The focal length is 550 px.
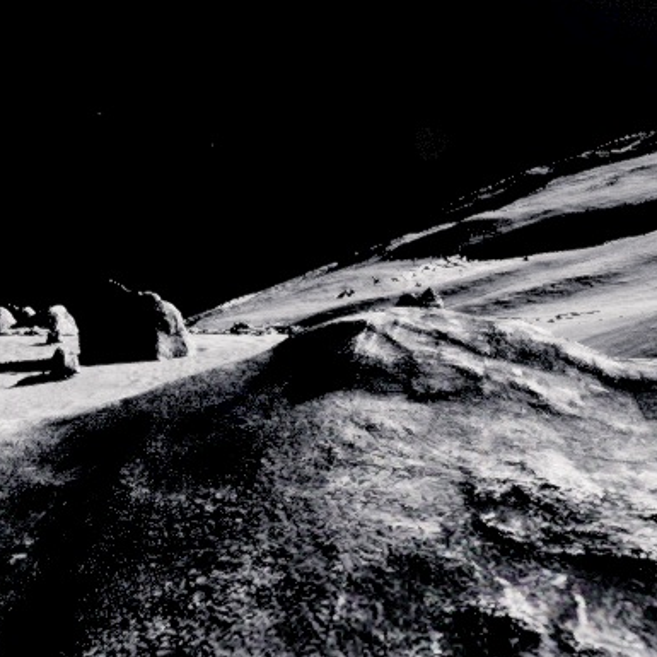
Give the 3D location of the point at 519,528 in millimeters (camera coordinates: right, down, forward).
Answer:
(1214, 1237, 3612)

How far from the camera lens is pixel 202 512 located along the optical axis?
14.0 ft

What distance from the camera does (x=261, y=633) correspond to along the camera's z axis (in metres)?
3.18

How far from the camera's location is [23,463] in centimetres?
637

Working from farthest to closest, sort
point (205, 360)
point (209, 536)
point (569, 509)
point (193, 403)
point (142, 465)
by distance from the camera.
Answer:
point (205, 360)
point (193, 403)
point (142, 465)
point (209, 536)
point (569, 509)

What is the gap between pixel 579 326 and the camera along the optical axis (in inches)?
601

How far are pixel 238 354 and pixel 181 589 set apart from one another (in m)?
15.2

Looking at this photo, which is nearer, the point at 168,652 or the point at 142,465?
the point at 168,652

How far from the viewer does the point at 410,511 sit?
12.5 ft

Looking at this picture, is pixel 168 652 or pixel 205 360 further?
pixel 205 360

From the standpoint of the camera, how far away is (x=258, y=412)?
546cm

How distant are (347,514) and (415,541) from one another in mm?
491

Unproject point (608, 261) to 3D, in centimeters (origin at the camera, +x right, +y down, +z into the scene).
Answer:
(3609, -872, 6858)

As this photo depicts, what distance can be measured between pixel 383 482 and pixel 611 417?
246 centimetres

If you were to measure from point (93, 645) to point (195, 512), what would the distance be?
3.34 ft

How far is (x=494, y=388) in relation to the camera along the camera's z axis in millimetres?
5295

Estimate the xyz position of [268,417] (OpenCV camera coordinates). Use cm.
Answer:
(-55, 80, 527)

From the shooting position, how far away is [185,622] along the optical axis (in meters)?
3.38

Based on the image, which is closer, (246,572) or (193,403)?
(246,572)

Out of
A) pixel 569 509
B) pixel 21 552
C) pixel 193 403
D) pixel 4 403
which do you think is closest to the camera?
pixel 569 509

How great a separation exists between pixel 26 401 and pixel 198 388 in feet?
24.3

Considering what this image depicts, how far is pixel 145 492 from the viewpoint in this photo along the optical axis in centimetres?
488

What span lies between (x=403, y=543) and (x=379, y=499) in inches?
16.3
